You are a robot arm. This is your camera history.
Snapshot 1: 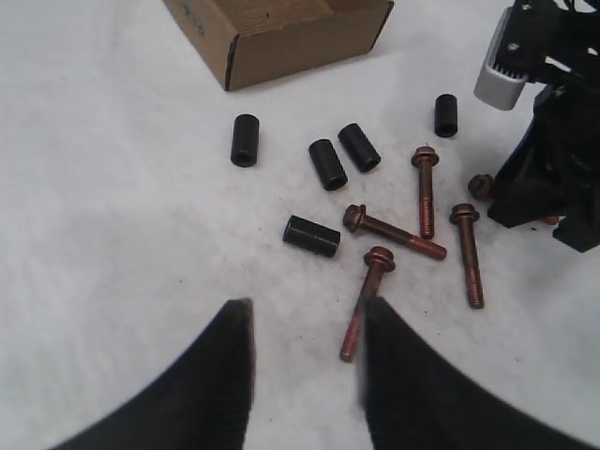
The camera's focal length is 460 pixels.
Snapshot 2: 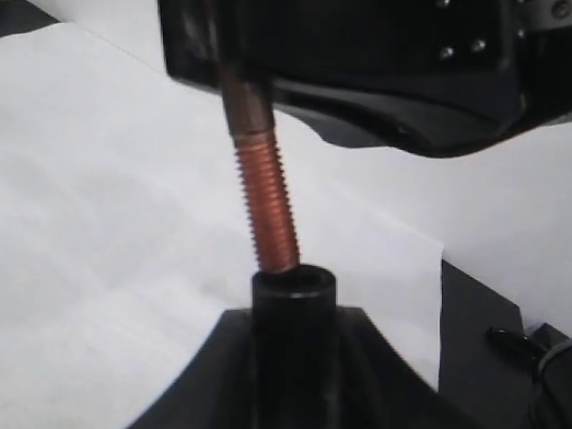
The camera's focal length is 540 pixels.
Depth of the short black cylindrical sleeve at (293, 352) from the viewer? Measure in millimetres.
99 mm

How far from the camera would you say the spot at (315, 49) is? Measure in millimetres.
101 mm

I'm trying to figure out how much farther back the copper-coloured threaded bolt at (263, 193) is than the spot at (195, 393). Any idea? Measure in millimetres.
20 mm

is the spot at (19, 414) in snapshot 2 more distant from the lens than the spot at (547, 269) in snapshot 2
No

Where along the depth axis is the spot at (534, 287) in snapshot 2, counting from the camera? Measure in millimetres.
667 mm

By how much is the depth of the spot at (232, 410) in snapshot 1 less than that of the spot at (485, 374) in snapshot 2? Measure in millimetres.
449 mm

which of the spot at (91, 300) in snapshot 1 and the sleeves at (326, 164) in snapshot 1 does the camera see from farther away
The sleeves at (326, 164) in snapshot 1

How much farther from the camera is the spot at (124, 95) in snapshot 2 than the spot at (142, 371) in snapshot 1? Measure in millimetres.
438 mm

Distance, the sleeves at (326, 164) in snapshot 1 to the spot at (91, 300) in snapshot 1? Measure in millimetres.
166 mm

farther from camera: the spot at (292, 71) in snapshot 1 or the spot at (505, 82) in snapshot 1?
The spot at (292, 71) in snapshot 1

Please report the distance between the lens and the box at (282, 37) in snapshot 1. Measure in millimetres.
333 mm

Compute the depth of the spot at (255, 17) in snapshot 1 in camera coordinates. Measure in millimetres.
402 mm

